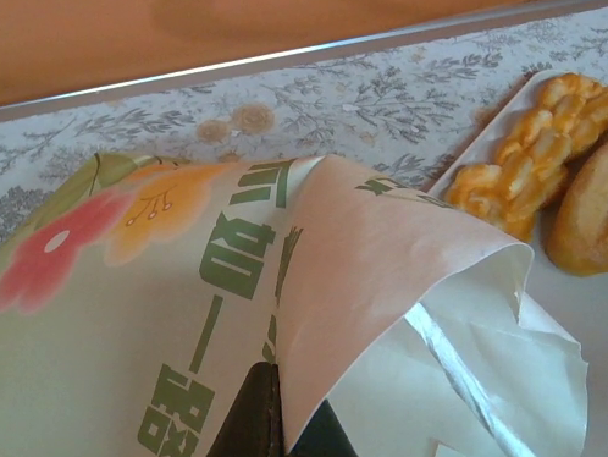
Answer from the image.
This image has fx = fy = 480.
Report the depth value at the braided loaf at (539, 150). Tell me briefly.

It's 40.5 centimetres away.

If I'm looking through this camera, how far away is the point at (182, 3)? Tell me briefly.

44.0 centimetres or so.

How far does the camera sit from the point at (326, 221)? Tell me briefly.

About 12.2 centimetres from the camera.

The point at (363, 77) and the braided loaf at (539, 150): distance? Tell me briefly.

Roughly 17.8 centimetres.

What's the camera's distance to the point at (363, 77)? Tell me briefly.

The point at (363, 77) sits about 48.2 centimetres away.

